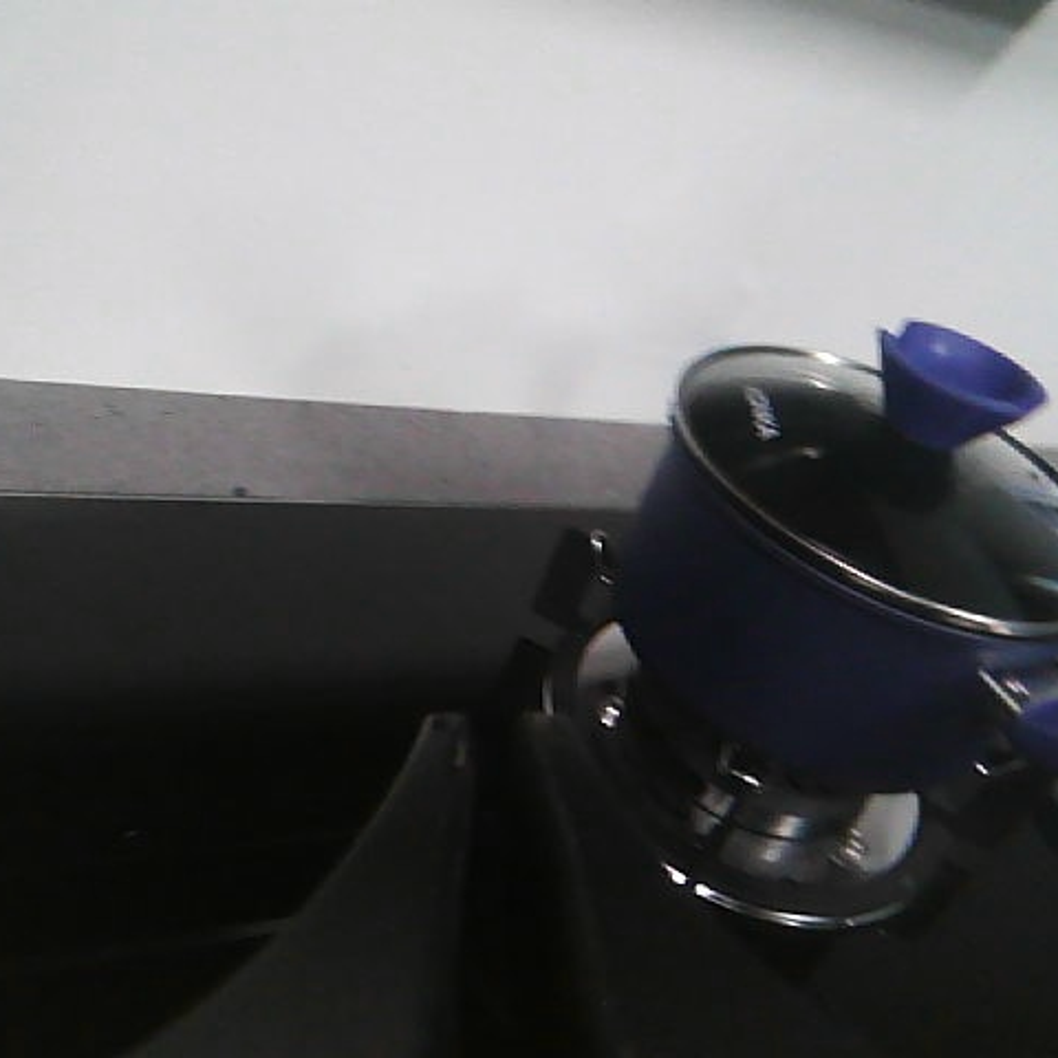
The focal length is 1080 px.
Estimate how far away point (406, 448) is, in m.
0.589
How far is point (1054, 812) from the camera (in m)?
0.487
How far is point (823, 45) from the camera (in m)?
0.581
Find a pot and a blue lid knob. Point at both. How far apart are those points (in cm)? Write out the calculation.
Pot: pixel (860, 578), depth ≈ 32.3 cm
Blue lid knob: pixel (953, 391), depth ≈ 34.8 cm
Offset across the image ≈ 6.9 cm
Depth offset = 34.8 − 32.3 = 2.5 cm
Straight-line distance = √(offset across the image² + depth offset²) = √(6.9² + 2.5²) = 7.3 cm
